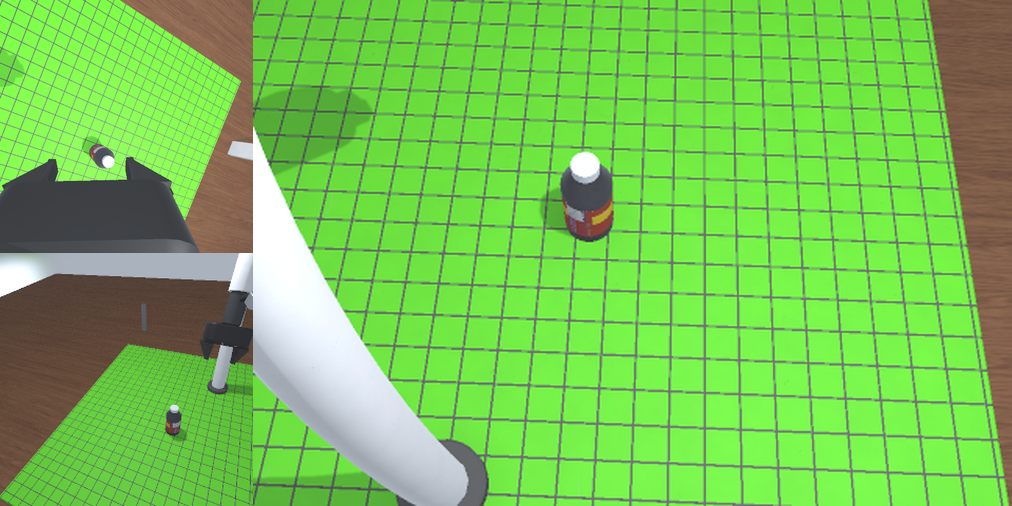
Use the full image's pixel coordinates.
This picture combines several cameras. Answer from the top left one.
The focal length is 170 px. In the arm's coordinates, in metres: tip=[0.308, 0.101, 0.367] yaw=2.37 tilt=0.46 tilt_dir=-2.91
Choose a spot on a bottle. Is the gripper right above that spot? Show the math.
Bottle: pixel (102, 156)
Going straight down, the gripper lands at: (69, 132)
Offset right in the picture ≈ 0.078 m
Offset up in the picture ≈ -0.058 m
Picture right, in the arm's axes = (cos(yaw), sin(yaw)) = (cos(2.37), sin(2.37)) = (-0.717, 0.697)
Picture up, in the arm's axes = (-sin(yaw), cos(yaw)) = (-0.697, -0.717)
Move = offset right × picture right + offset up × picture up = 0.078 × (-0.717, 0.697) + (-0.058) × (-0.697, -0.717) = (-0.015, 0.096) m
Goal = tip + move = (0.308, 0.101) + (-0.015, 0.096) = (0.293, 0.197) m
Length of the move = √((-0.015)² + 0.096²) = 0.097 m
Lined up (within 0.02 m)? 0.097 ≥ 0.02, so no
